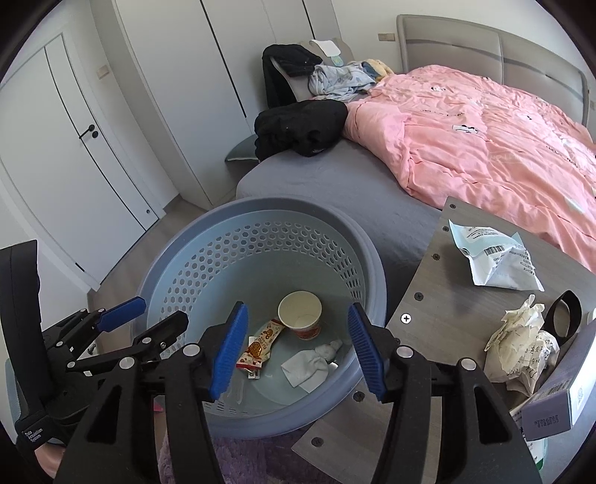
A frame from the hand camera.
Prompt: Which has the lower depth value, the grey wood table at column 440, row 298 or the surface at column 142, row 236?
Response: The grey wood table at column 440, row 298

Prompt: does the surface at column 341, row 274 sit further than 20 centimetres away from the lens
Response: Yes

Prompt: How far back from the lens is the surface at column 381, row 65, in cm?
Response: 115 centimetres

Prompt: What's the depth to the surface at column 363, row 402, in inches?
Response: 5 inches

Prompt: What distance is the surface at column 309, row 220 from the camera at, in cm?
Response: 27 centimetres

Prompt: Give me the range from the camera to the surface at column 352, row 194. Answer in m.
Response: 0.49 metres

